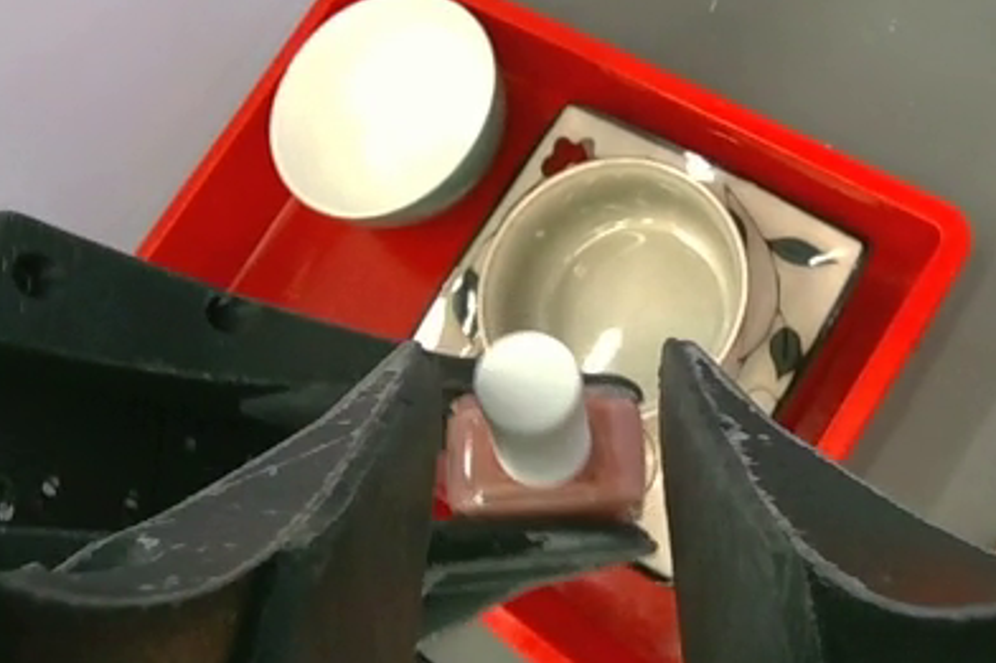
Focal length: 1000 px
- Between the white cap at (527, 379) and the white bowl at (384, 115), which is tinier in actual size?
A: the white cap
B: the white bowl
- A
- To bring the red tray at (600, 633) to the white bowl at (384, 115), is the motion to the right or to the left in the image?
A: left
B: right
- A
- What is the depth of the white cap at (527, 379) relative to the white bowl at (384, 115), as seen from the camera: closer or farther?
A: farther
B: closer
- B
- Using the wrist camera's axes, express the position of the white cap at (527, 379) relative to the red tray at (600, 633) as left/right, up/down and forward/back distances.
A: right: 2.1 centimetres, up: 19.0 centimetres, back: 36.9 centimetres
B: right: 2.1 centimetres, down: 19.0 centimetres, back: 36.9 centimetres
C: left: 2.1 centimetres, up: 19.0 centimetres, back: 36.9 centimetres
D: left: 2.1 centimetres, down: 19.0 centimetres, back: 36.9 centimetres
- C
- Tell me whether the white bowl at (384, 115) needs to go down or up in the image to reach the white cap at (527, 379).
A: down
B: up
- A
